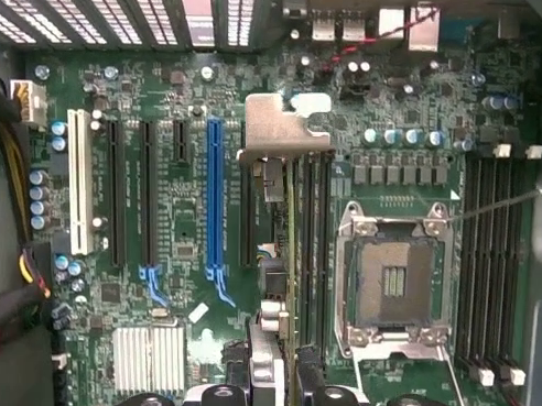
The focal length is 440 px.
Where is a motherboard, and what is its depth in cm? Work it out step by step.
Pixel: (171, 212)
Edge pixels: (43, 239), (528, 228)
Apparent size = √((528 - 43)² + (239 - 228)²) = 485 px
Actual size ≈ 31.1 cm
Distance = focal length · actual size / apparent size = 440 · 31.1 / 485 = 28.2 cm
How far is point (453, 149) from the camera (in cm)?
27.4
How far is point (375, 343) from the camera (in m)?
0.276
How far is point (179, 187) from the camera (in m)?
0.270
